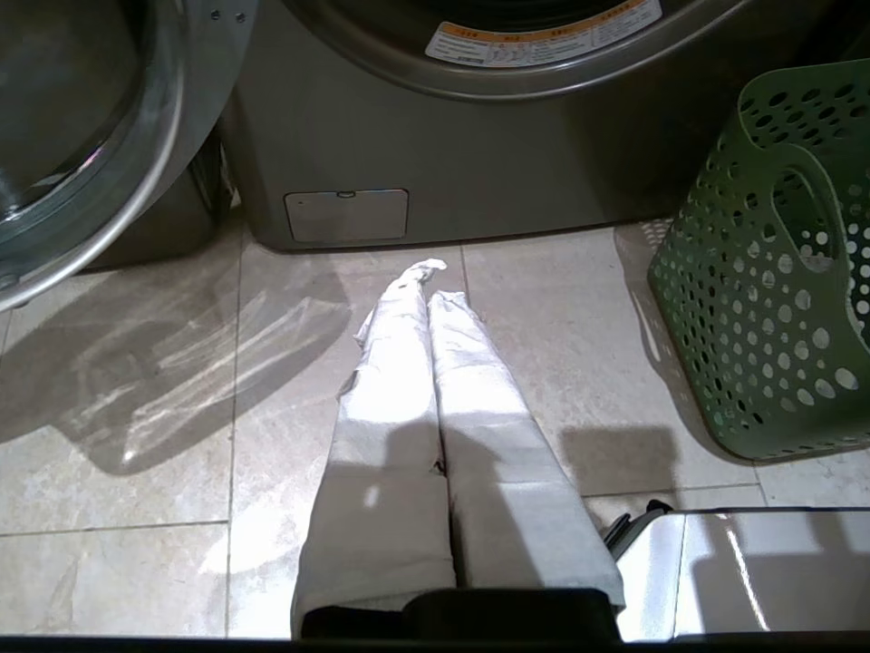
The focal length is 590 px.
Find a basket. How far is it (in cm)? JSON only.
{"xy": [815, 298], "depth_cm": 52.9}
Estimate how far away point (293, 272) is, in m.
0.888
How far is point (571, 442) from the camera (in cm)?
77.4
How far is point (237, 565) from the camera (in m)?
0.710
